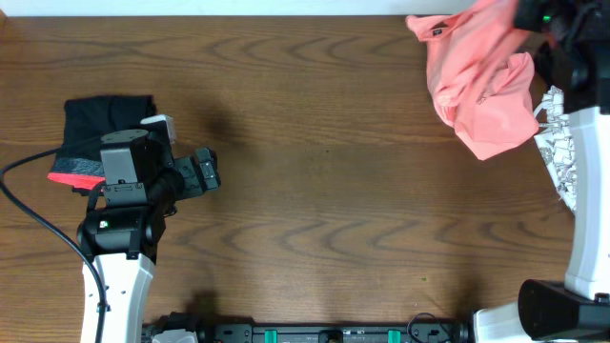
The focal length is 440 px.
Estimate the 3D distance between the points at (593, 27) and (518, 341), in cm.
38.5
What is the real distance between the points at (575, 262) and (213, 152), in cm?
52.6
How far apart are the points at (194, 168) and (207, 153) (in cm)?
3.1
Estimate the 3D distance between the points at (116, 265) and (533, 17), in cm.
57.7
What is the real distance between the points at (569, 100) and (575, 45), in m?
0.055
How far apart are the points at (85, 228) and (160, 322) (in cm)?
27.5
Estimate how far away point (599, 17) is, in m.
0.415
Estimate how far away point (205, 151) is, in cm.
66.5
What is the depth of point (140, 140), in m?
0.538
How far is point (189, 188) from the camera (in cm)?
66.0
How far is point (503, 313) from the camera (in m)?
0.594
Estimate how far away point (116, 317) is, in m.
0.445
